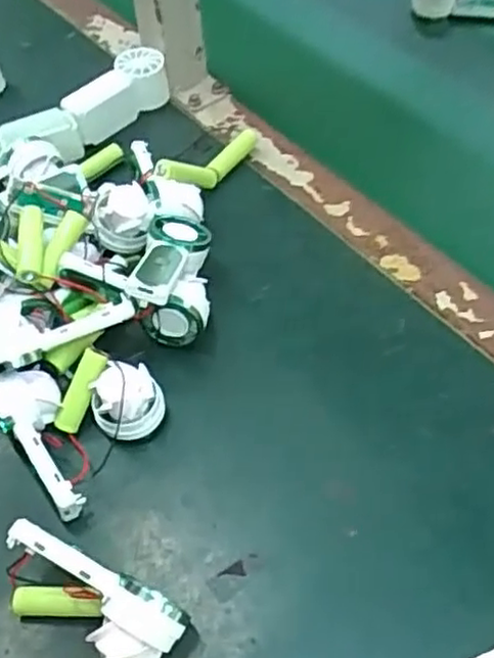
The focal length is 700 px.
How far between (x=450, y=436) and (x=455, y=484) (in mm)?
30

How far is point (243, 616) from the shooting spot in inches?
13.57

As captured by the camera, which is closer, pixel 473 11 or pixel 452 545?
pixel 452 545

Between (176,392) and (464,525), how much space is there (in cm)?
18.4

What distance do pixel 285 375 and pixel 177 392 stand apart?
0.223ft

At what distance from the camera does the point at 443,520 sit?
369 mm

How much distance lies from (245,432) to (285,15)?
57.9cm

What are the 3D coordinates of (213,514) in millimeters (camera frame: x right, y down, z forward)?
(-19, 102, 380)

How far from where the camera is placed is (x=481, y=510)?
37.1 centimetres

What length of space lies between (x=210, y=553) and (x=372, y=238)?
0.256 meters

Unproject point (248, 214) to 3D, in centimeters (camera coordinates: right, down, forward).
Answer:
(0.1, -8.6, 54.1)

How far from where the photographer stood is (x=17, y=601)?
1.140ft

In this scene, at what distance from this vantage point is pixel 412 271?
48.4 centimetres

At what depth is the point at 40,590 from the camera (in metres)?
0.346

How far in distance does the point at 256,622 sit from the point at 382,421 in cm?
13.7

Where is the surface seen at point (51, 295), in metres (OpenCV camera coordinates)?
(-0.125, -0.021, 0.457)

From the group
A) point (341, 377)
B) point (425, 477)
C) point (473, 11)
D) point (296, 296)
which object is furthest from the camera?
point (473, 11)

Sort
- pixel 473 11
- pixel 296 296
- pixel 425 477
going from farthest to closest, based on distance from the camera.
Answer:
1. pixel 473 11
2. pixel 296 296
3. pixel 425 477

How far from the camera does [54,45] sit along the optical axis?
732 millimetres

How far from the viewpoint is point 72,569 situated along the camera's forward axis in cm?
32.4

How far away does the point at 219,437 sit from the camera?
0.410m

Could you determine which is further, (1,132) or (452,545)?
(1,132)

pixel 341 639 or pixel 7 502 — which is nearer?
pixel 341 639
